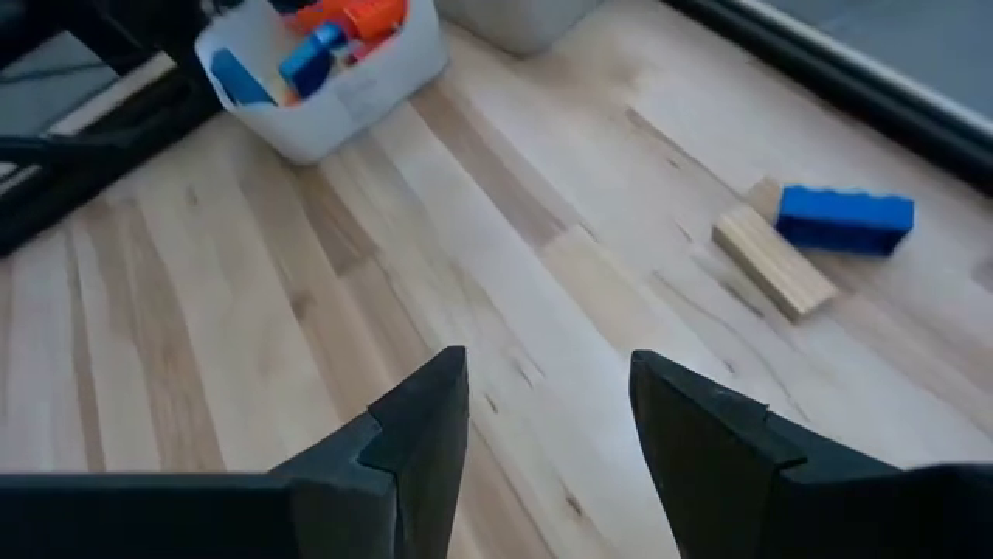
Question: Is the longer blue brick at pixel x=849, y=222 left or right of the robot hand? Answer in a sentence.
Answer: The longer blue brick at pixel x=849, y=222 is positioned to the gripper's right.

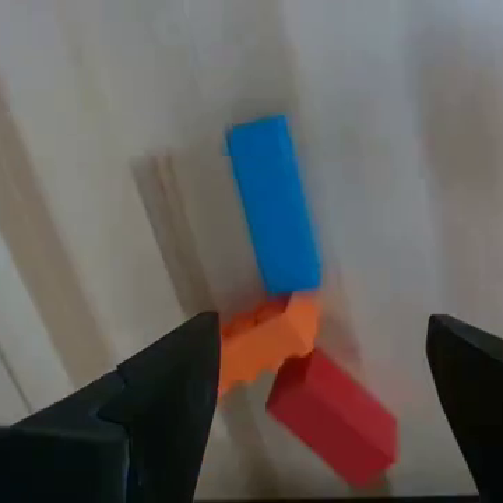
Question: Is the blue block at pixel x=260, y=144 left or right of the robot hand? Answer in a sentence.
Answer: The blue block at pixel x=260, y=144 is positioned to the gripper's left.

